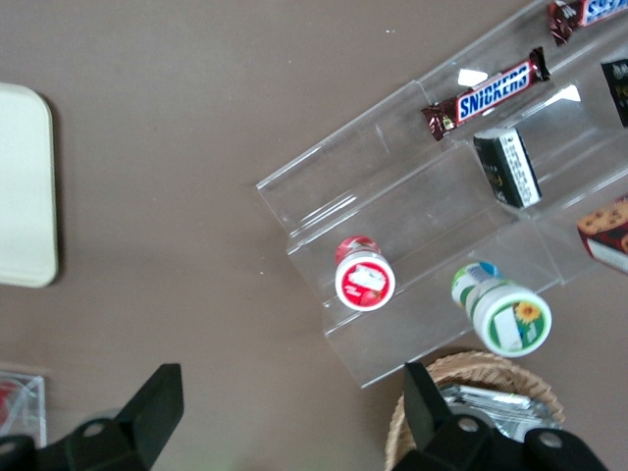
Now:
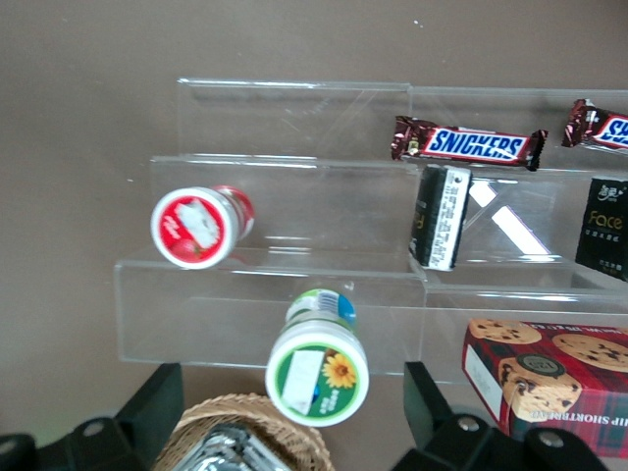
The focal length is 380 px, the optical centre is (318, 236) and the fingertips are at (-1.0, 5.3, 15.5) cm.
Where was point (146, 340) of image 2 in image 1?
[371, 366]
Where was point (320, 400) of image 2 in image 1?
[525, 335]
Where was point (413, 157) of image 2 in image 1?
[452, 130]
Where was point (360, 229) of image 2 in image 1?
[453, 207]
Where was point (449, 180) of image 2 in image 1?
[504, 143]
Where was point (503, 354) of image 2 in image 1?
[620, 235]
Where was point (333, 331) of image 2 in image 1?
[506, 292]
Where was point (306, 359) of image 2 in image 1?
[503, 317]
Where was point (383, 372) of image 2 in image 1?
[538, 291]
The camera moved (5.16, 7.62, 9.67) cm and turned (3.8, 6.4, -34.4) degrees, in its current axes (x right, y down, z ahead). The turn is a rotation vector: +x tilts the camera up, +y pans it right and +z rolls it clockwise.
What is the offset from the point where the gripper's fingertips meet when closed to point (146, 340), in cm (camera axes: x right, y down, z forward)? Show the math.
Same point in image 1: (371, 366)
Lens distortion: small
Without the rotation = (371, 366) rotated by (-3.8, -6.4, 34.4) degrees = (239, 389)
Disparity in x = 239 - 146 = 93 px
Pixels from centre = 239 - 318 = -79 px
Depth = (focal length * move right - pixels from centre * move ahead) / disparity = (380 * 5.16 - (-79) * 9.67) / 93 = (1960.8 - (-763.93)) / 93 = 2724.73 / 93 = 29.3 cm
Right of the camera ≈ -13.3 cm
Down from the camera ≈ 8.2 cm
Offset = (right, down, depth) - fingertips = (-13.3, 8.2, 29.3) - (-1.0, 5.3, 15.5) = (-12.3, 2.9, 13.8) cm
Between the fingers? no
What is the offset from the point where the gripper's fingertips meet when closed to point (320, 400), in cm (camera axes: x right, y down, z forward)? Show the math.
Same point in image 1: (525, 335)
Lens distortion: small
Without the rotation = (525, 335) rotated by (-3.8, -6.4, 34.4) degrees = (384, 443)
Disparity in x = 384 - 320 = 64 px
Pixels from centre = 384 - 318 = 66 px
Depth = (focal length * move right - pixels from centre * move ahead) / disparity = (380 * 5.16 - 66 * 9.67) / 64 = (1960.8 - 638.22) / 64 = 1322.58 / 64 = 20.7 cm
Right of the camera = (x - centre x) * depth / focal length = (320 - 318) * 20.7 / 380 = 0.1 cm
Down from the camera = (y - centre y) * depth / focal length = (400 - 236) * 20.7 / 380 = 8.9 cm
Offset = (right, down, depth) - fingertips = (0.1, 8.9, 20.7) - (-1.0, 5.3, 15.5) = (1.1, 3.6, 5.2) cm
Between the fingers? no
